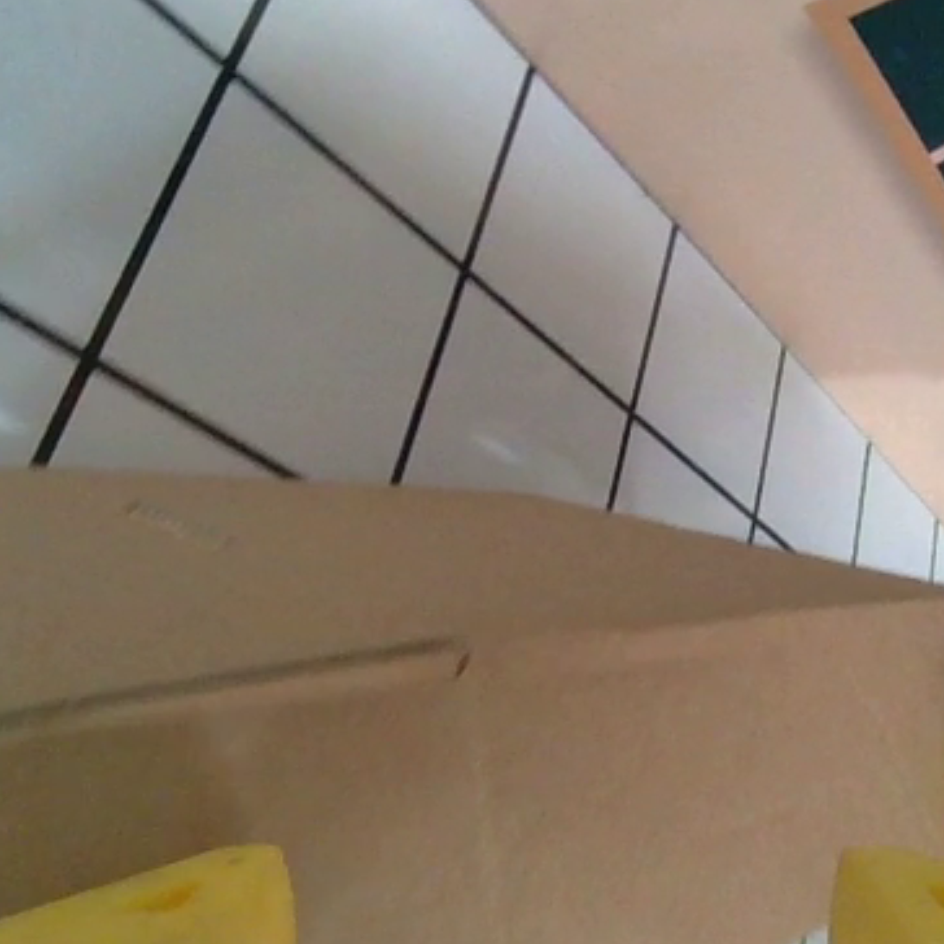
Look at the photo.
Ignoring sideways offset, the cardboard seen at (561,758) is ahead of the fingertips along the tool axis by 4.5 cm.
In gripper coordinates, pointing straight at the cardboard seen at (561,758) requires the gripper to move down.
